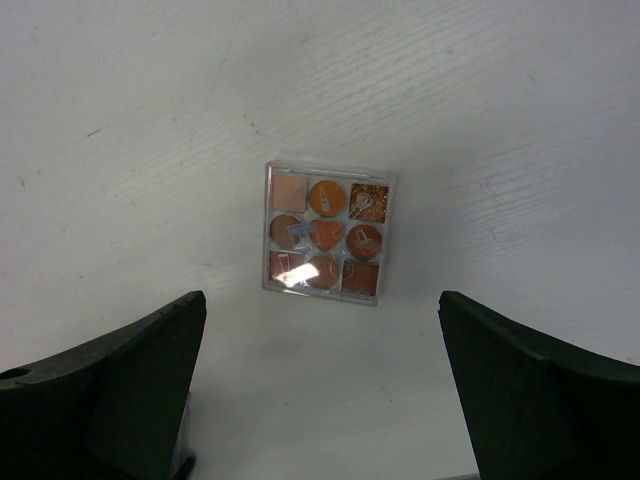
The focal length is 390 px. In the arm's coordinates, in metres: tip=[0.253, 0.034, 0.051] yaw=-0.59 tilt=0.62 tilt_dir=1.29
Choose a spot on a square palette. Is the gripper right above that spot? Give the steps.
Square palette: at (325, 212)
Going straight down, the gripper lands at: (344, 259)
Offset right in the image ≈ -0.011 m
Offset up in the image ≈ 0.024 m
Image right, in the arm's axes = (cos(yaw), sin(yaw)) = (cos(-0.59), sin(-0.59)) = (0.831, -0.556)
Image up, in the arm's axes = (-sin(yaw), cos(yaw)) = (0.556, 0.831)
Move = offset right × image right + offset up × image up = -0.011 × (0.831, -0.556) + 0.024 × (0.556, 0.831) = (0.004, 0.026) m
New position = tip + move = (0.253, 0.034) + (0.004, 0.026) = (0.257, 0.060) m
Distance to move = √(0.004² + 0.026²) = 0.026 m
Lined up (within 0.02 m)? 0.026 ≥ 0.02, so no
